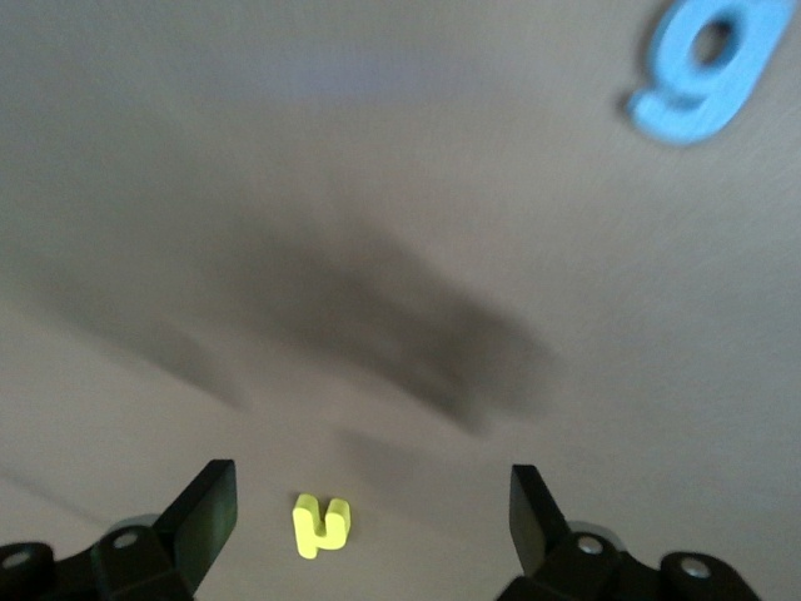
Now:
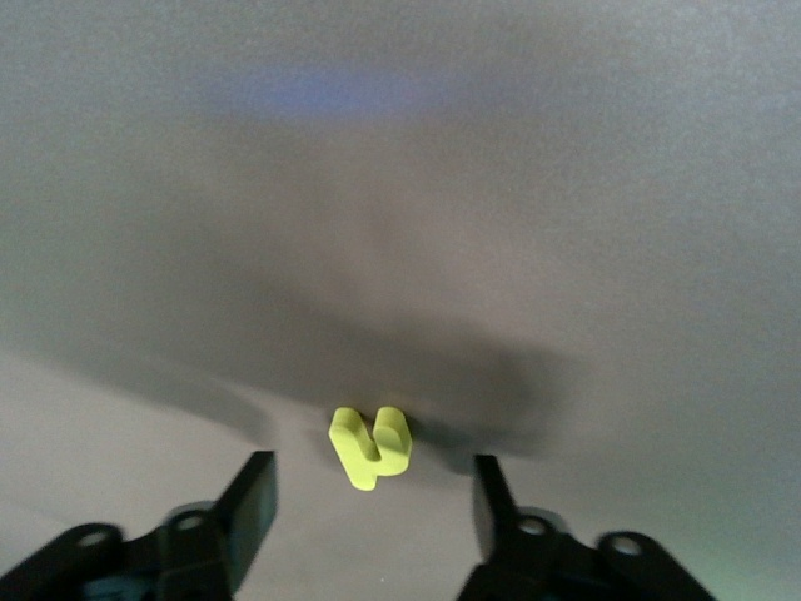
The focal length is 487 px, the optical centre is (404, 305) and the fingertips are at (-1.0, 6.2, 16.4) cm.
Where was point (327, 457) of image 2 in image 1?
[283, 526]
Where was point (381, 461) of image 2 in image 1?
[326, 537]
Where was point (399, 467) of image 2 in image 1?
[339, 543]
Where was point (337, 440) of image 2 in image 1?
[296, 516]
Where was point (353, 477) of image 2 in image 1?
[301, 547]
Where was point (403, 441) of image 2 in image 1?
[346, 524]
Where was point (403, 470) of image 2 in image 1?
[341, 545]
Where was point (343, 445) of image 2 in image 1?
[300, 520]
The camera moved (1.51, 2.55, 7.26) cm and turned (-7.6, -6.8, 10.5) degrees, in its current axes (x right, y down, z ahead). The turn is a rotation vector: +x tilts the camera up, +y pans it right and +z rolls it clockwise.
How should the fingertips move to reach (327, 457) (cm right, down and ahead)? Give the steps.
In image 1: (283, 526)
Lens distortion: small
Corrected for the turn = (283, 526) rotated by (7.6, 6.8, -10.5) degrees = (381, 461)
Shift in x = 381 - 327 = 54 px
Pixels from centre = 381 - 404 = -23 px
Depth = (focal length * move right - pixels from centre * move ahead) / shift = (487 * 1.51 - (-23) * 7.26) / 54 = (735.37 - (-166.98)) / 54 = 902.35 / 54 = 16.7 cm
Right of the camera = (x - centre x) * depth / focal length = (327 - 404) * 16.7 / 487 = -2.6 cm
Down from the camera = (y - centre y) * depth / focal length = (457 - 305) * 16.7 / 487 = 5.2 cm
From the fingertips = (right, down, depth) - fingertips = (-2.6, 5.2, 16.7) - (-1.0, 6.2, 16.4) = (-1.6, -1.0, 0.3) cm
Would closing now pinch that exact spot? yes
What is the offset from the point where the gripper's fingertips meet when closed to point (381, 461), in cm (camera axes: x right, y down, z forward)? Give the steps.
In image 1: (326, 537)
Lens distortion: small
Corrected for the turn = (326, 537) rotated by (7.6, 6.8, -10.5) degrees = (422, 465)
Shift in x = 422 - 381 = 41 px
Pixels from centre = 422 - 404 = 18 px
Depth = (focal length * move right - pixels from centre * move ahead) / shift = (487 * 1.51 - 18 * 7.26) / 41 = (735.37 - 130.68) / 41 = 604.69 / 41 = 14.7 cm
Right of the camera = (x - centre x) * depth / focal length = (381 - 404) * 14.7 / 487 = -0.7 cm
Down from the camera = (y - centre y) * depth / focal length = (461 - 305) * 14.7 / 487 = 4.7 cm
From the fingertips = (right, down, depth) - fingertips = (-0.7, 4.7, 14.7) - (-1.0, 6.2, 16.4) = (0.3, -1.5, -1.7) cm
Would closing now pinch that exact spot? maybe
